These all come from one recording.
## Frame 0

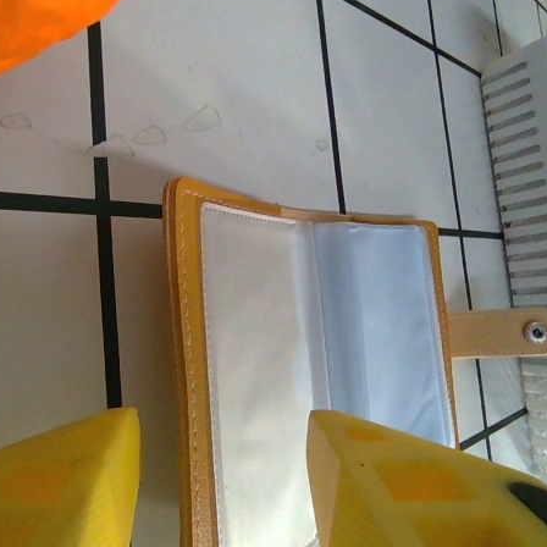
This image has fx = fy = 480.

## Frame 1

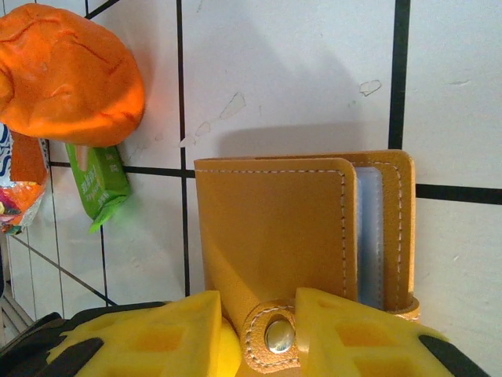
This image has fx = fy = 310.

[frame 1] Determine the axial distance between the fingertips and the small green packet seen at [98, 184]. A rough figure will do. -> 0.10 m.
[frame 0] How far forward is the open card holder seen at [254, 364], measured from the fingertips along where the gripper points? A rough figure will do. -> 0.03 m.
